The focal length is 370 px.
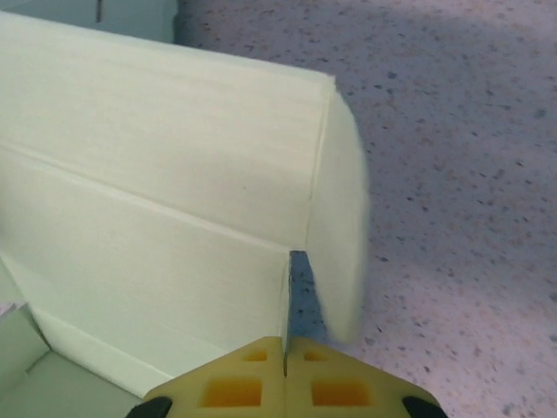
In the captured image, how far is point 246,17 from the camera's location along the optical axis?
223mm

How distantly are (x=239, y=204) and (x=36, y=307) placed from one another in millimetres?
146

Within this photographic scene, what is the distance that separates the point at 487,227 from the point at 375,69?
9.8 centimetres

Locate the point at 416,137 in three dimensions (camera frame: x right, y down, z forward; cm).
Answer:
(6.9, -3.6, 18.6)

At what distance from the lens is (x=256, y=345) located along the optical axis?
0.273 feet

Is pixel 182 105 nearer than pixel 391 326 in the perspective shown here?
Yes

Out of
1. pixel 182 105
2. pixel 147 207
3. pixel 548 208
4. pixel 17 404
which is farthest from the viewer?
pixel 17 404

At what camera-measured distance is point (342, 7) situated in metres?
0.210

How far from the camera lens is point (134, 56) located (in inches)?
3.24

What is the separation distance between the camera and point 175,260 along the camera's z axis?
11.3 cm

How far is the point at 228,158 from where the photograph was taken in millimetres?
86

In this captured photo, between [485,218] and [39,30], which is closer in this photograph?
[39,30]

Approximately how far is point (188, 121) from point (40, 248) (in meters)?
0.101

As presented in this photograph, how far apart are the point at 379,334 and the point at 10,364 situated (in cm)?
18.6

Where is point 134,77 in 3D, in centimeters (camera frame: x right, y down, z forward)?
(-3.3, -3.0, 8.5)

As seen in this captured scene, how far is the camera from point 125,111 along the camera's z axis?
9.1 centimetres

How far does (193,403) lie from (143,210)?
6.1cm

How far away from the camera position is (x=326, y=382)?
0.070 m

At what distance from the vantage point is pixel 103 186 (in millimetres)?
109

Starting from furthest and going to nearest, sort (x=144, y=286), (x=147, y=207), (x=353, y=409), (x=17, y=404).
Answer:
(x=17, y=404) → (x=144, y=286) → (x=147, y=207) → (x=353, y=409)

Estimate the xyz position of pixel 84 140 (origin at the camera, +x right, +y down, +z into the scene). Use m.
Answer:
(-0.053, -0.019, 0.102)

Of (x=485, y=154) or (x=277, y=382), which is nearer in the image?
(x=277, y=382)

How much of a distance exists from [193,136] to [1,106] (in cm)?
6.6
